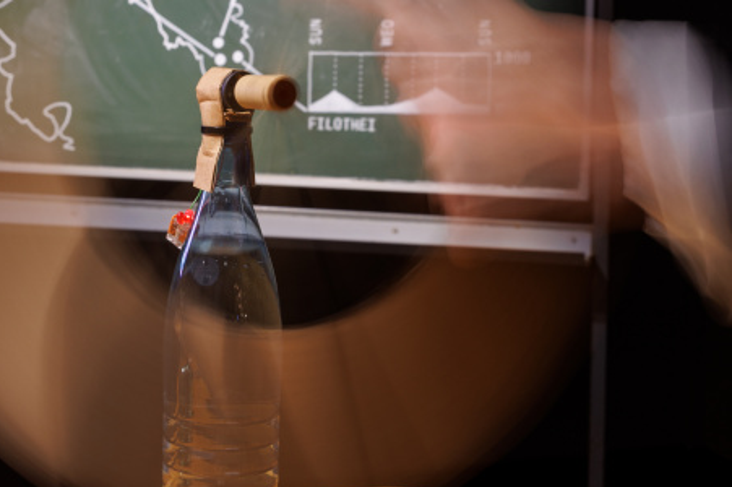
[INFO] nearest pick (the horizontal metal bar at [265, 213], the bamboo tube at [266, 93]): bamboo tube
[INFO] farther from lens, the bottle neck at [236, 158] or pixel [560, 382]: pixel [560, 382]
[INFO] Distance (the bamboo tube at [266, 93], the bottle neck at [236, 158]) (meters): 0.09
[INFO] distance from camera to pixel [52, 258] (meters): 2.23
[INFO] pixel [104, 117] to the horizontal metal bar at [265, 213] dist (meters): 0.26
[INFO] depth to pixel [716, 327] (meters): 2.06
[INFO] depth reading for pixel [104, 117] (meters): 1.99
